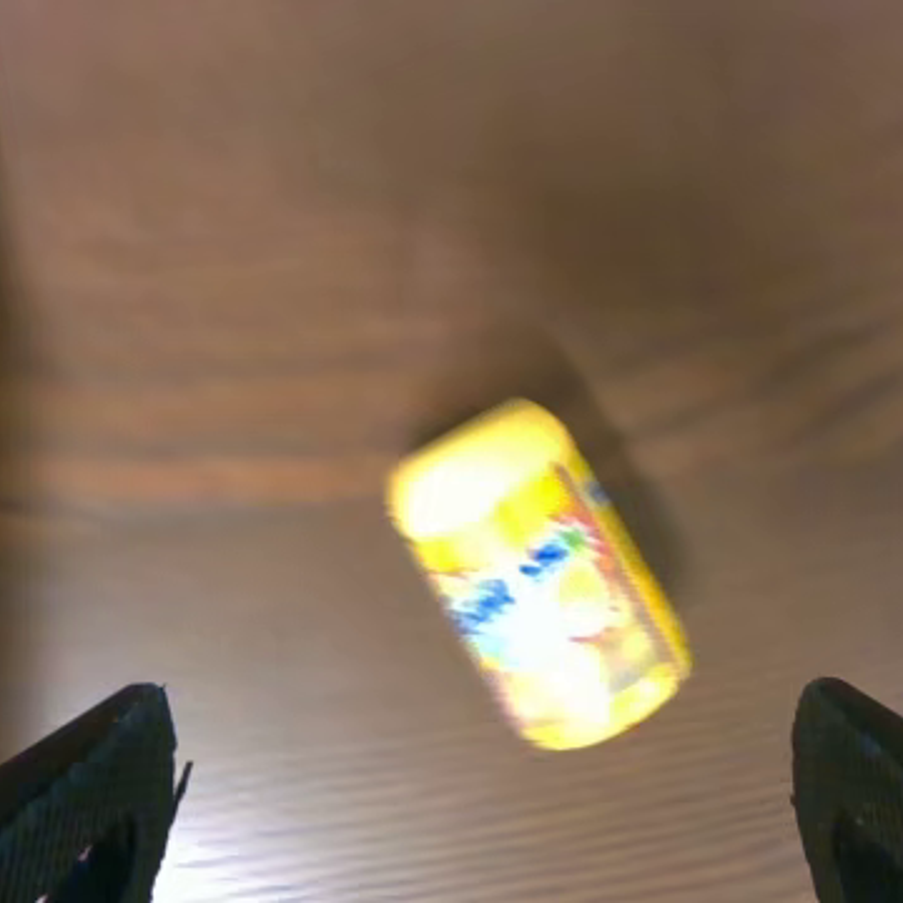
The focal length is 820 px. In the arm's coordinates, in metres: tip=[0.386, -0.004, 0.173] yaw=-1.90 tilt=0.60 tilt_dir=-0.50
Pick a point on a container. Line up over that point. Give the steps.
Container: at (505, 517)
Where the gripper would land: (412, 636)
Error right in the image ≈ 0.023 m
Error up in the image ≈ 0.035 m
Image right, in the arm's axes = (cos(yaw), sin(yaw)) = (cos(-1.90), sin(-1.90)) = (-0.323, -0.946)
Image up, in the arm's axes = (-sin(yaw), cos(yaw)) = (0.946, -0.323)
Move = error right · image right + error up · image up = 0.023 · (-0.323, -0.946) + 0.035 · (0.946, -0.323) = (0.026, -0.033) m
New position = tip + move = (0.386, -0.004) + (0.026, -0.033) = (0.412, -0.037) m
Distance to move = √(0.026² + (-0.033)²) = 0.042 m
Lined up already (within 0.02 m)? 0.042 ≥ 0.02, so no
